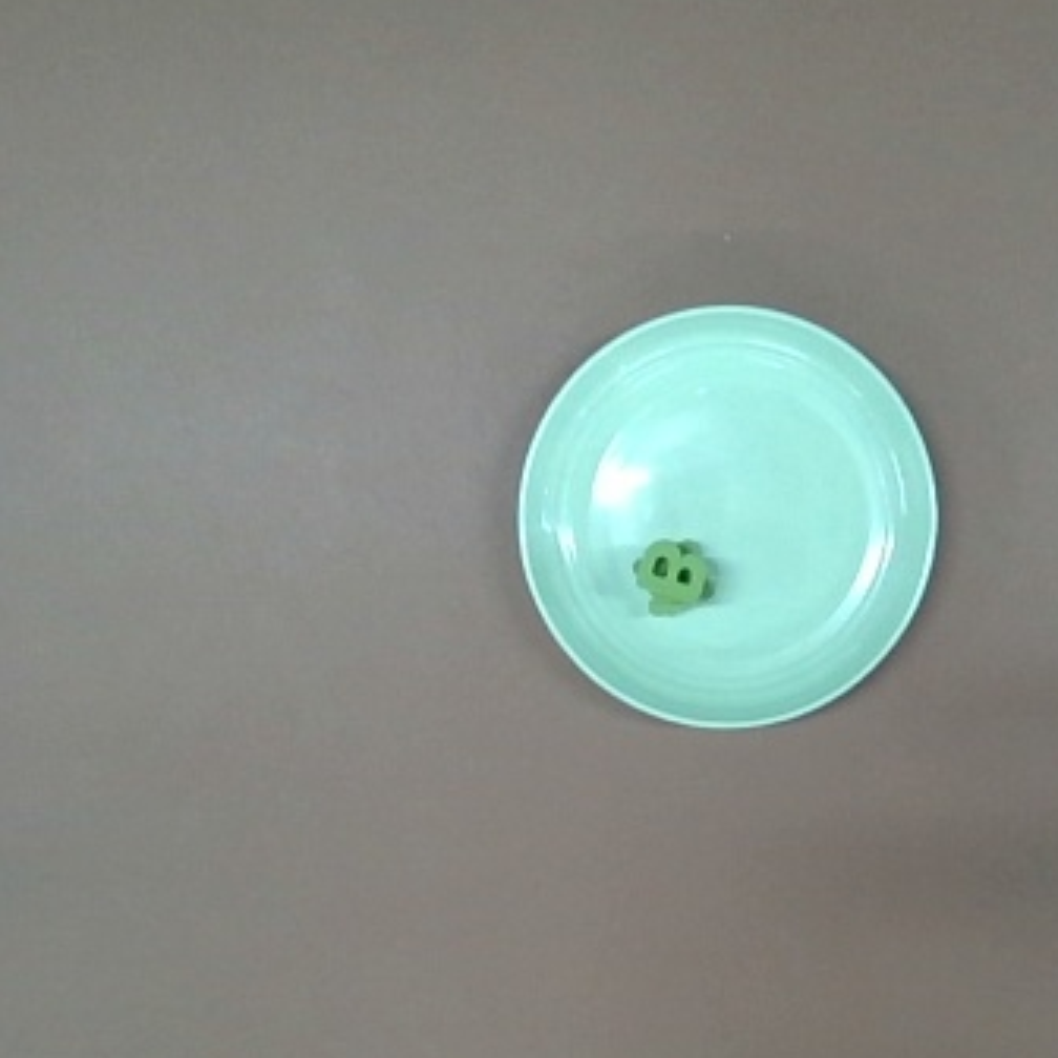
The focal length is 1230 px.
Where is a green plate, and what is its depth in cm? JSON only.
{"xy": [732, 436], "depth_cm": 59.7}
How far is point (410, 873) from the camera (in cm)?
63.5
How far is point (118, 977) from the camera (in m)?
0.645
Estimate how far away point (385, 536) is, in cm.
61.0
